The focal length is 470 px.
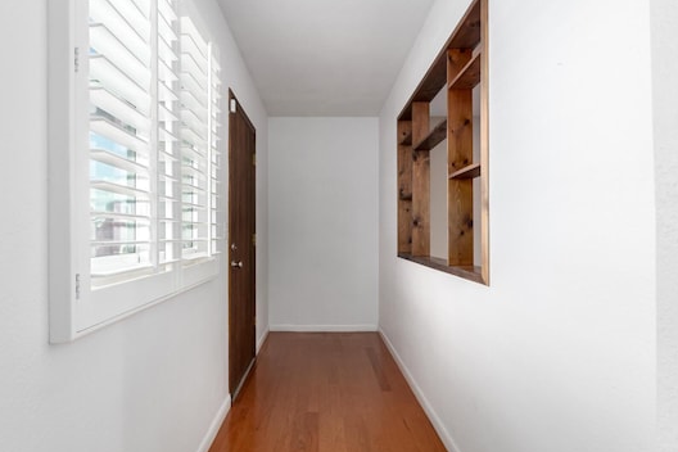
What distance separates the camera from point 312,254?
17.8 feet

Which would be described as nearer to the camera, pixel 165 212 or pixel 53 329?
pixel 53 329

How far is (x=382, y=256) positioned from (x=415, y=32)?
2.55 metres

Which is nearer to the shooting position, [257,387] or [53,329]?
[53,329]

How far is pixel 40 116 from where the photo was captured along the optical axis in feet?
3.25

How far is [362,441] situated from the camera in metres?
2.56

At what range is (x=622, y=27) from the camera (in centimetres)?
109

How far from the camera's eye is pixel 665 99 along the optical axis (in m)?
0.59

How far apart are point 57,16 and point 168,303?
1.14 meters

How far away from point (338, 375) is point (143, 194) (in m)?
2.70

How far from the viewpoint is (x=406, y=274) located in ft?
12.5

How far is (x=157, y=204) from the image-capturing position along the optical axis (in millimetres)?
1566

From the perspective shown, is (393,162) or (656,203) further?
(393,162)

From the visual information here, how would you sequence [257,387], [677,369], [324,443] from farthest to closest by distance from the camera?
[257,387] → [324,443] → [677,369]

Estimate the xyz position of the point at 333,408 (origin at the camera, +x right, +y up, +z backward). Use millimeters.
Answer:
(-40, -1191, -3020)

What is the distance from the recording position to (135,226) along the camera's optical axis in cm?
157

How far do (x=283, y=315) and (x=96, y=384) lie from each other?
4223 millimetres

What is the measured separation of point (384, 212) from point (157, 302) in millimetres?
3550

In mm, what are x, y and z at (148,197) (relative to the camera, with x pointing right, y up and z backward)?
(-625, 94, -1499)

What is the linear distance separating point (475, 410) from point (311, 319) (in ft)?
11.4

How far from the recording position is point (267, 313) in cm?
531

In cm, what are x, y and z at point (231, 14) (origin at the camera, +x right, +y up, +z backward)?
(-67, 131, -288)

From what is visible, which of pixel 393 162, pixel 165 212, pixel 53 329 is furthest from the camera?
pixel 393 162
